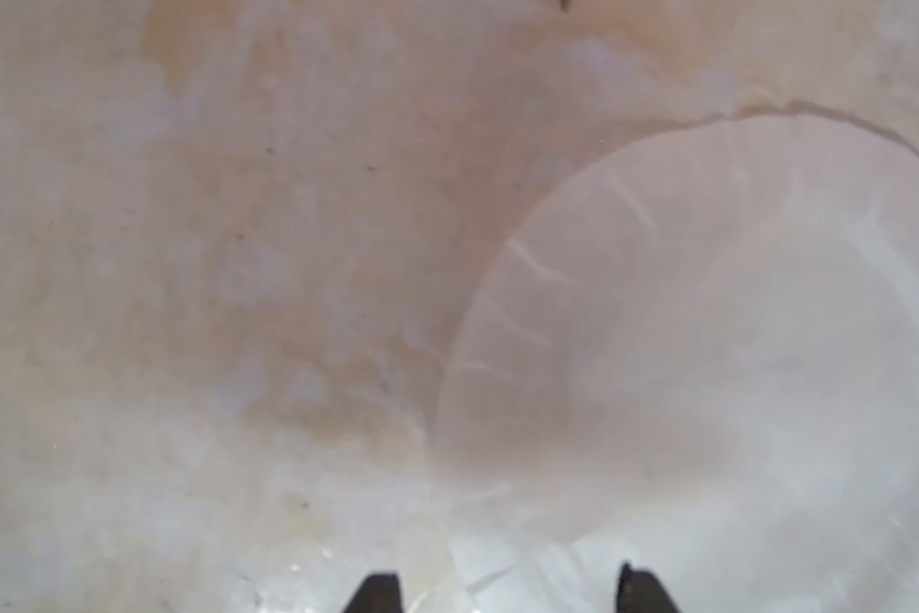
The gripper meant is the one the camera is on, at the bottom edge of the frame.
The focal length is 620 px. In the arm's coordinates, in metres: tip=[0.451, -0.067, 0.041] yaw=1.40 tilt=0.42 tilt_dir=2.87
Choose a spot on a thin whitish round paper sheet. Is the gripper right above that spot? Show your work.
Thin whitish round paper sheet: at (748, 390)
Spot straight below the gripper: (498, 516)
Offset right in the picture ≈ 0.050 m
Offset up in the picture ≈ 0.024 m
Picture right, in the arm's axes = (cos(yaw), sin(yaw)) = (cos(1.40), sin(1.40)) = (0.170, 0.985)
Picture up, in the arm's axes = (-sin(yaw), cos(yaw)) = (-0.985, 0.170)
Move = offset right · picture right + offset up · picture up = 0.050 · (0.170, 0.985) + 0.024 · (-0.985, 0.170) = (-0.015, 0.053) m
Target = tip + move = (0.451, -0.067) + (-0.015, 0.053) = (0.436, -0.014) m
Distance to move = √((-0.015)² + 0.053²) = 0.055 m
Lined up (within 0.02 m)? 0.055 ≥ 0.02, so no
